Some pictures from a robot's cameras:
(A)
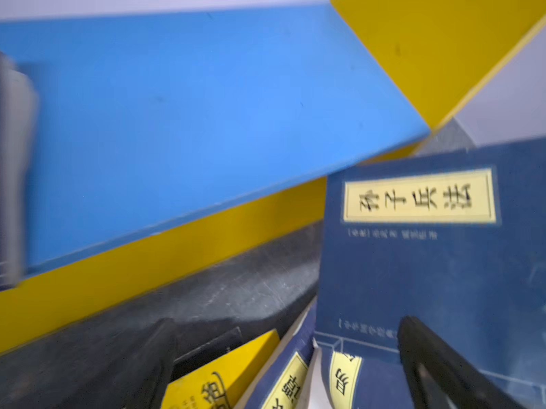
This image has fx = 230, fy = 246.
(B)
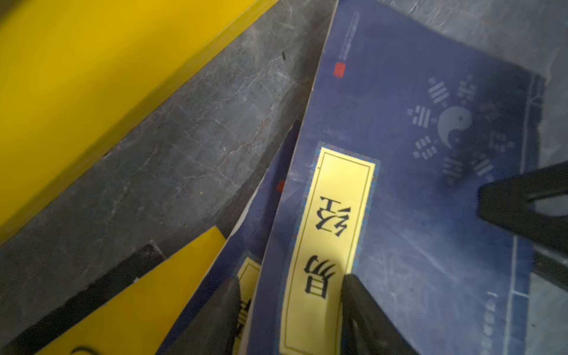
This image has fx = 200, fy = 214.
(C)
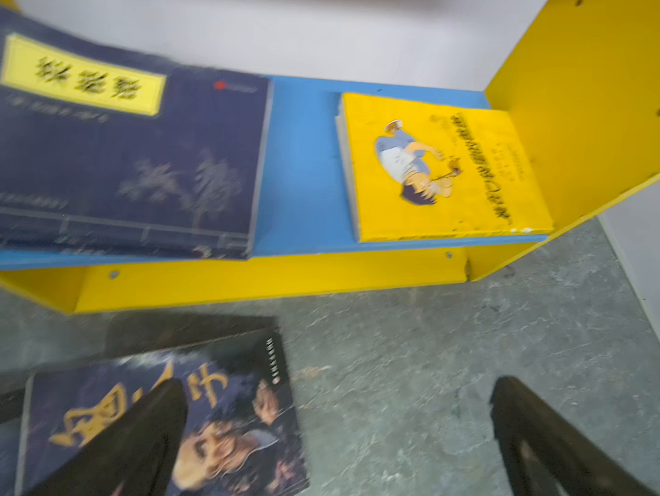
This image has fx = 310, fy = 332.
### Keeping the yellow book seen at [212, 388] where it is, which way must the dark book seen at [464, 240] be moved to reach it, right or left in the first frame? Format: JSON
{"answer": "left"}

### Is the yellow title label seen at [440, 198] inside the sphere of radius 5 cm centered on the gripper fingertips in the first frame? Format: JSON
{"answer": false}

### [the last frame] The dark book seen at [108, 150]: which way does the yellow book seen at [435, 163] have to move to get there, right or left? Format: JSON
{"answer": "left"}

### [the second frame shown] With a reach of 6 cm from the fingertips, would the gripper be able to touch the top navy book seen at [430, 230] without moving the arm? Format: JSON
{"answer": false}

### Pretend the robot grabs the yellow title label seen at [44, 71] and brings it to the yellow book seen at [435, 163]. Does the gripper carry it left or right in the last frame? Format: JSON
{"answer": "right"}

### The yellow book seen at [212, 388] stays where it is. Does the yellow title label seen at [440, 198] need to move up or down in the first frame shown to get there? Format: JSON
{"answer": "down"}

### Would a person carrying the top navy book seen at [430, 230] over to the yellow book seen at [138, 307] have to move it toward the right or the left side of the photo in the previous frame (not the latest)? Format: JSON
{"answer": "left"}

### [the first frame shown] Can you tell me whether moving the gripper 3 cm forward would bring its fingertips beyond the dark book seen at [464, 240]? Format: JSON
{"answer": false}

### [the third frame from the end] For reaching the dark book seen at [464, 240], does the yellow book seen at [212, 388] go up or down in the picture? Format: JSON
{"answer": "up"}

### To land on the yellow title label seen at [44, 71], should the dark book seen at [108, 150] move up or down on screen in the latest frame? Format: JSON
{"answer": "up"}

